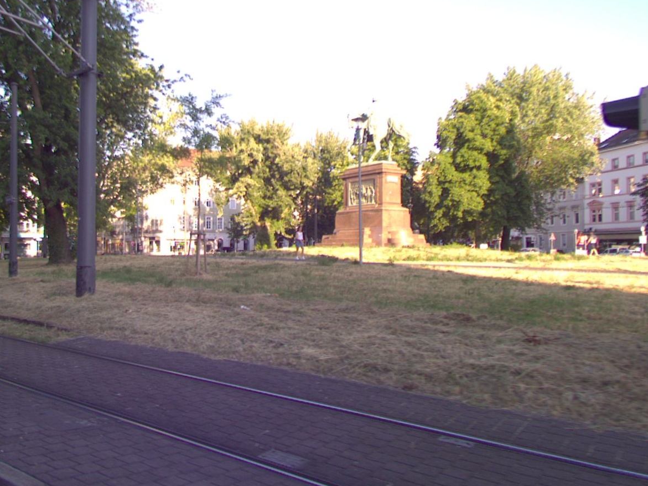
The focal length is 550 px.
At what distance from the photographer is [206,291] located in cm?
1288

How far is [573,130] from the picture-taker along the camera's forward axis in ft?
193

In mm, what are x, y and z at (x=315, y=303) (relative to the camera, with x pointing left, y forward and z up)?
(196, 11110, -1158)

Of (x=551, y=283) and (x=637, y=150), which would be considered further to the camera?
(x=637, y=150)

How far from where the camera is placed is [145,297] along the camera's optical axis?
11.8 m

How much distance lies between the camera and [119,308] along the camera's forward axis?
394 inches

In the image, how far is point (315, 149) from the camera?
74.7 meters

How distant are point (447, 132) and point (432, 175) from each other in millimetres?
4061

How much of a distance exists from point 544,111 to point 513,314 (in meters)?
52.6

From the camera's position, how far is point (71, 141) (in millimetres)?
24647

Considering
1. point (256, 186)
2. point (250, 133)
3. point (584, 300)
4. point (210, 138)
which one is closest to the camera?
point (584, 300)

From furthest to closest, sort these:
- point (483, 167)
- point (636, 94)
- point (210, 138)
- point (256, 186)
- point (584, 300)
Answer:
point (256, 186), point (483, 167), point (210, 138), point (584, 300), point (636, 94)

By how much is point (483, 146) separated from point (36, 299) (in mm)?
45977

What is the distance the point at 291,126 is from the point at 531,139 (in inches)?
1246

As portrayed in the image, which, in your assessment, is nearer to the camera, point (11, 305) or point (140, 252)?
point (11, 305)

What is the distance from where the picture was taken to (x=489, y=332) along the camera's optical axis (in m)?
7.70

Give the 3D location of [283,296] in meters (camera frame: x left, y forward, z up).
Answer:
(0.93, 12.23, -1.16)

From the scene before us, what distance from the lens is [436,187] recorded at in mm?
53405

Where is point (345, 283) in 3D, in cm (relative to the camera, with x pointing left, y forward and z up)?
(-54, 1568, -109)

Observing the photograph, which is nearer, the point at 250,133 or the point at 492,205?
the point at 492,205

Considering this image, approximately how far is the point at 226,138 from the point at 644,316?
37.9 ft

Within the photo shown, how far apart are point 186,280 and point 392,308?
818 centimetres

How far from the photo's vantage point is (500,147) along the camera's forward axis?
5189 cm
